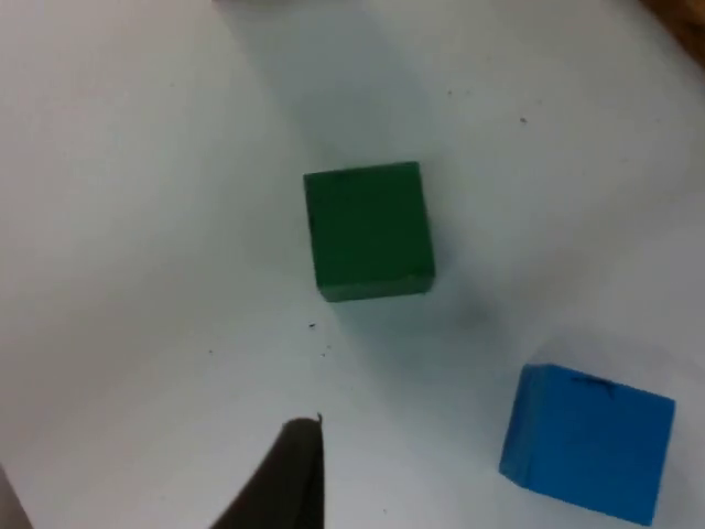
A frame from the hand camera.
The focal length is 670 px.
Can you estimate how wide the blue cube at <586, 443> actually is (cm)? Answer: about 6.4 centimeters
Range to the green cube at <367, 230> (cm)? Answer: about 27.7 centimeters
